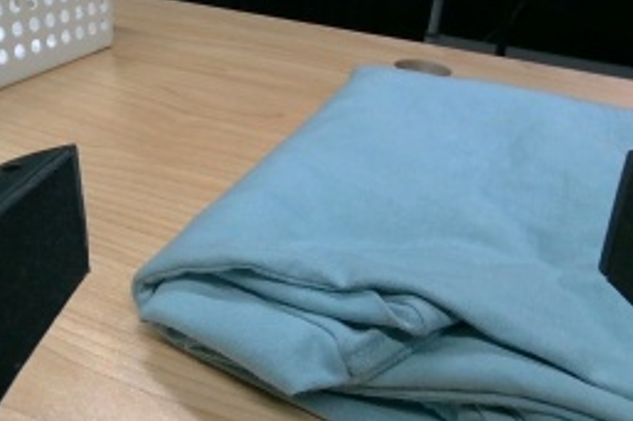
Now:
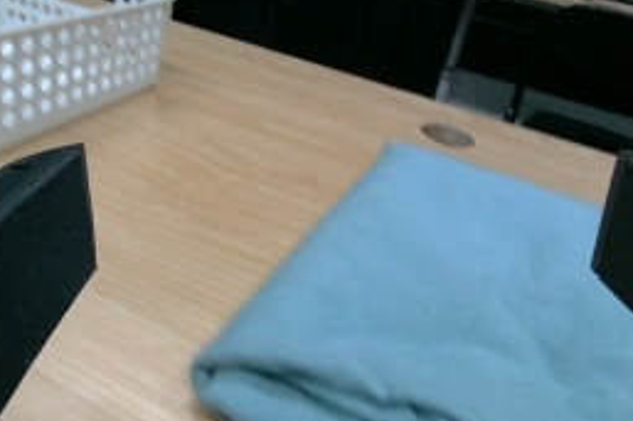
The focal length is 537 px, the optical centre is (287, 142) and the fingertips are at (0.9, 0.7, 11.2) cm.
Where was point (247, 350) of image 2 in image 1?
[190, 255]
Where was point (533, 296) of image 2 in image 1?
[514, 184]
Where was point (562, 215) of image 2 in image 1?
[543, 109]
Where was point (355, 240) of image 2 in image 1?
[320, 151]
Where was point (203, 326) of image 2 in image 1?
[152, 252]
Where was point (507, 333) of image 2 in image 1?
[487, 222]
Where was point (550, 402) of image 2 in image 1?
[538, 280]
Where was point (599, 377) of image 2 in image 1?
[593, 253]
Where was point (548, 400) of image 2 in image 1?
[535, 278]
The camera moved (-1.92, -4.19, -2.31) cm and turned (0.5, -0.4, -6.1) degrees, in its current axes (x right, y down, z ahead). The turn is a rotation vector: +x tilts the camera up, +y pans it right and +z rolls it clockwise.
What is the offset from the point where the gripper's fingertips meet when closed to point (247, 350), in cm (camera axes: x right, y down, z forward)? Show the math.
Same point in image 1: (190, 255)
Lens distortion: small
Corrected for the turn = (190, 255) rotated by (-0.5, 0.4, 6.1) degrees = (182, 249)
Parallax in y = 249 - 350 = -101 px
Pixels from centre = 249 - 142 = 107 px
Depth = (focal length * move down - pixels from centre * move ahead) / parallax = (537 * (-4.19) - 107 * (-2.31)) / (-101) = (-2250.03 - (-247.17)) / (-101) = -2002.86 / (-101) = 19.8 cm
Right of the camera = (x - centre x) * depth / focal length = (247 - 287) * 19.8 / 537 = -1.5 cm
Down from the camera = (y - centre y) * depth / focal length = (350 - 142) * 19.8 / 537 = 7.7 cm
From the fingertips = (right, down, depth) - fingertips = (-1.5, 7.7, 19.8) - (0.9, 0.7, 11.2) = (-2.4, 7.0, 8.6) cm
Between the fingers? no
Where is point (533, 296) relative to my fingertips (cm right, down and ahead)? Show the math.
Same point in image 1: (514, 184)
Lens distortion: small
Corrected for the turn = (514, 184) rotated by (-0.5, 0.4, 6.1) degrees = (513, 213)
Parallax in y = 213 - 296 = -83 px
Pixels from centre = 213 - 142 = 71 px
Depth = (focal length * move down - pixels from centre * move ahead) / parallax = (537 * (-4.19) - 71 * (-2.31)) / (-83) = (-2250.03 - (-164.01)) / (-83) = -2086.02 / (-83) = 25.1 cm
Right of the camera = (x - centre x) * depth / focal length = (533 - 287) * 25.1 / 537 = 11.5 cm
Down from the camera = (y - centre y) * depth / focal length = (296 - 142) * 25.1 / 537 = 7.2 cm
From the fingertips = (right, down, depth) - fingertips = (11.5, 7.2, 25.1) - (0.9, 0.7, 11.2) = (10.6, 6.5, 13.9) cm
Between the fingers? no
